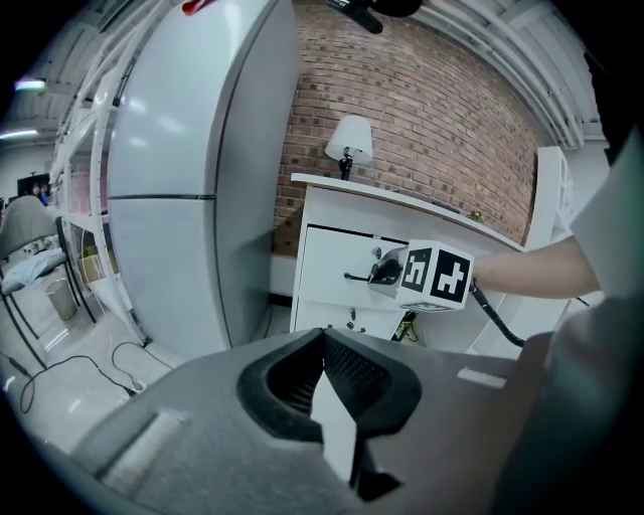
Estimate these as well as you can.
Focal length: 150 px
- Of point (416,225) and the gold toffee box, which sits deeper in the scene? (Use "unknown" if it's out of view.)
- unknown
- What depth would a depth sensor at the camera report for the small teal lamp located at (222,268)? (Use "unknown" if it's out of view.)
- unknown
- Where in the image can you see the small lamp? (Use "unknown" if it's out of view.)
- (348,140)
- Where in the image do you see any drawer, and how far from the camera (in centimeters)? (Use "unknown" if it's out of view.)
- (337,255), 33.8 centimetres
